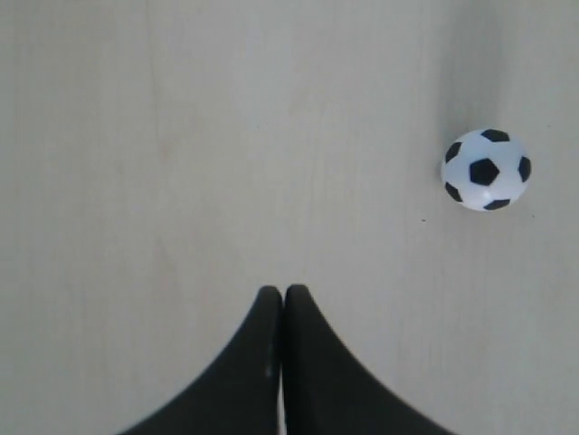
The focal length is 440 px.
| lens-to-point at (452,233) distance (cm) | 21.3 |
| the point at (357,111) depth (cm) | 20.2 |
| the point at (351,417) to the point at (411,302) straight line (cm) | 15.8 |
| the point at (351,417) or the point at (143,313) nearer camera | point at (351,417) |
